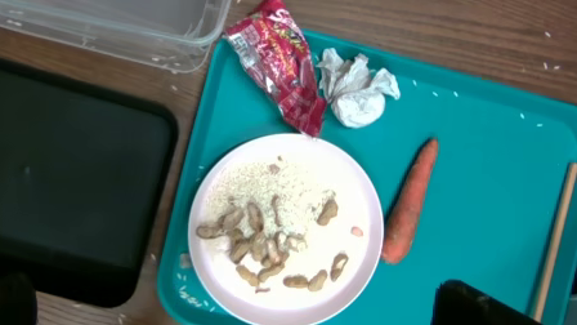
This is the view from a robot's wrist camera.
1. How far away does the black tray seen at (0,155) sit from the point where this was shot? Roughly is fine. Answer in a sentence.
I'd estimate 394 millimeters.
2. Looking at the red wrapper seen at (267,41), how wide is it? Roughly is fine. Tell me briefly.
Looks like 55 millimeters.
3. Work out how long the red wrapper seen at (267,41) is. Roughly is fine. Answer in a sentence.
It measures roughly 122 millimeters.
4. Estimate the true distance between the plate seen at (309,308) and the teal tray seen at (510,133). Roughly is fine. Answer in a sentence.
The distance is about 275 millimeters.
